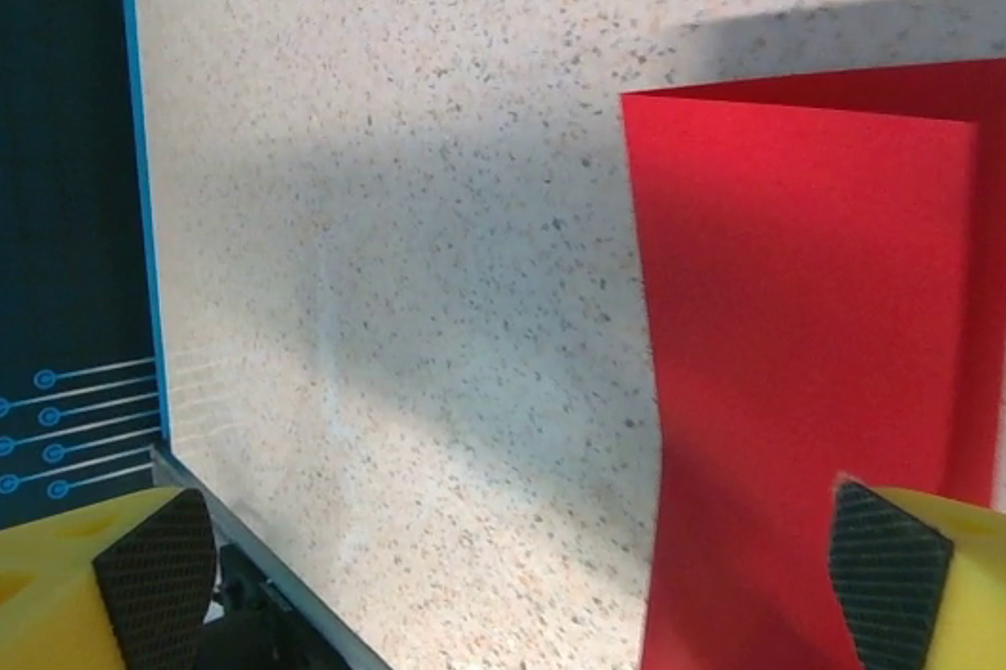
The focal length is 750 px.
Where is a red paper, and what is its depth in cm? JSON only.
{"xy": [902, 160], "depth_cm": 16.3}
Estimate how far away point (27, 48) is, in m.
0.659
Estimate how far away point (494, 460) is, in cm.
31.4
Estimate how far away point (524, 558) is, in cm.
30.5
